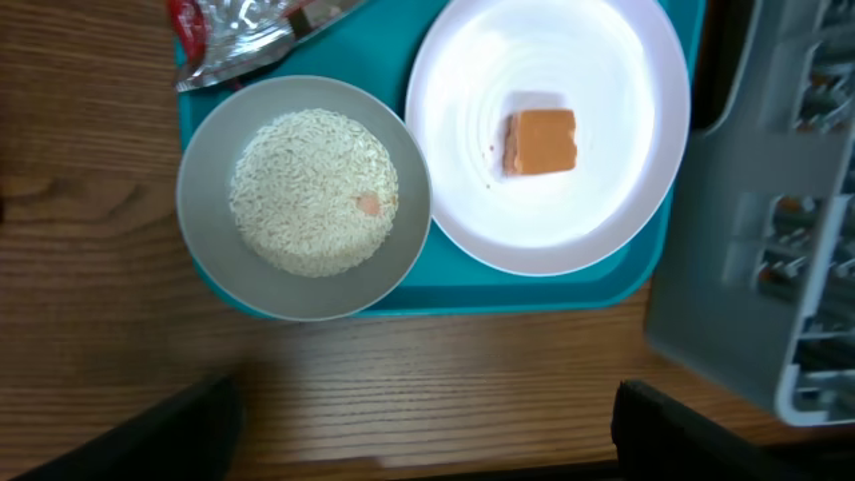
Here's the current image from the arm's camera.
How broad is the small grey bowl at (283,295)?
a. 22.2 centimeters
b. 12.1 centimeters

b. 12.1 centimeters

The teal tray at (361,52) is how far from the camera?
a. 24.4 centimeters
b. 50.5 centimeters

a. 24.4 centimeters

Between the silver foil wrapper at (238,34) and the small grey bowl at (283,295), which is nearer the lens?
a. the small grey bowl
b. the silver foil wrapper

b. the silver foil wrapper

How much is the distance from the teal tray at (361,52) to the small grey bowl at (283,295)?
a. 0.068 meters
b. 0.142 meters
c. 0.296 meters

b. 0.142 meters

